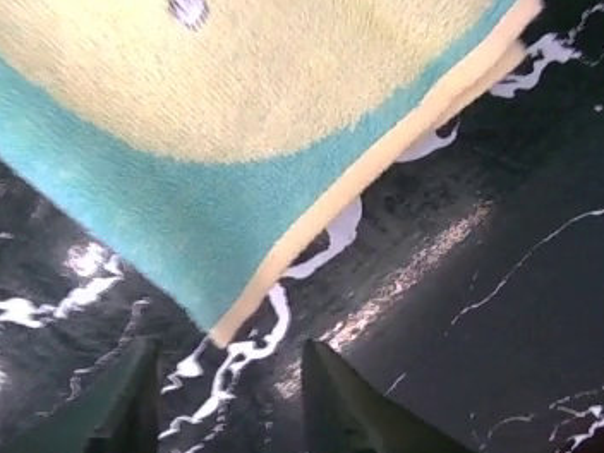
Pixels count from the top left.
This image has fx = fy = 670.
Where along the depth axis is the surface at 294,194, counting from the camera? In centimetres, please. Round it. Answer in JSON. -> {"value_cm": 17}
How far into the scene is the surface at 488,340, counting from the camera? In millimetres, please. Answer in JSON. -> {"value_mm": 209}
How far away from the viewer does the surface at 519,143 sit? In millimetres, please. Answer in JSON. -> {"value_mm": 189}
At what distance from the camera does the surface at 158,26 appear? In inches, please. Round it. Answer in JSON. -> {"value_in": 6}
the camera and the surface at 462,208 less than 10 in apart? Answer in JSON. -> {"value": true}
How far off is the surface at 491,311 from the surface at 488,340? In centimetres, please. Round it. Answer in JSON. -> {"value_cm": 1}
